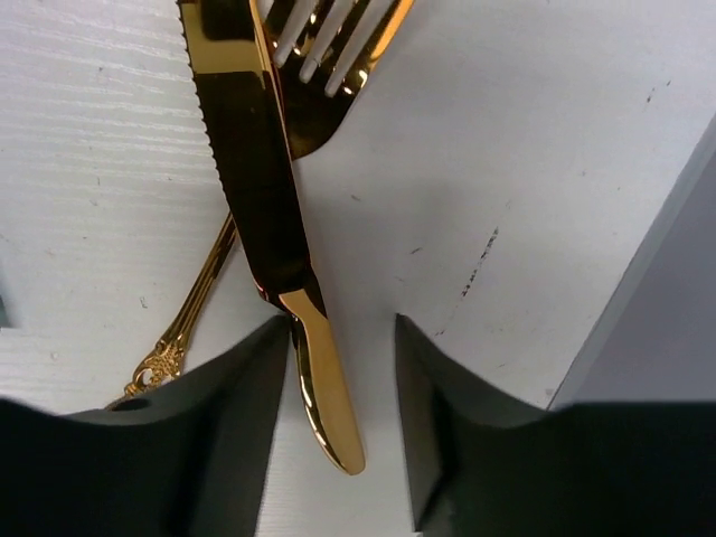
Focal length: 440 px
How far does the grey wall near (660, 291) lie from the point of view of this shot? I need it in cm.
Estimated at 15.9cm.
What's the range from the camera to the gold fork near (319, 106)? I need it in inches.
4.3in, roughly.
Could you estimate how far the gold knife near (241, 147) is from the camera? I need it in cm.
The depth is 10.6cm.
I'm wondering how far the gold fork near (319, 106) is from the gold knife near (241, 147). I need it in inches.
That's roughly 0.9in.
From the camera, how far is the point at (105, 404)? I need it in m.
Around 0.162m.
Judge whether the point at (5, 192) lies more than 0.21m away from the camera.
No.
